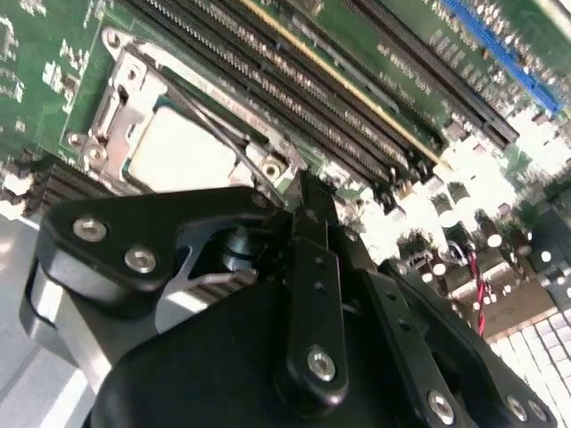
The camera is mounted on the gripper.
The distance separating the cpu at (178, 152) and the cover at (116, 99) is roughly 3.3cm.
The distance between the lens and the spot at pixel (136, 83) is 14.3cm.
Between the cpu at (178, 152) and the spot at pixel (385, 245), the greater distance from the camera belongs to the spot at pixel (385, 245).
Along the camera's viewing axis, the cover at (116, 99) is 14.9cm out.
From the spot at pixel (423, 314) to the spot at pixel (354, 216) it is 7.9cm.
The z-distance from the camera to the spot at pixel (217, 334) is 6.7cm.
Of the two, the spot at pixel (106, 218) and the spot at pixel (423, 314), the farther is the spot at pixel (423, 314).
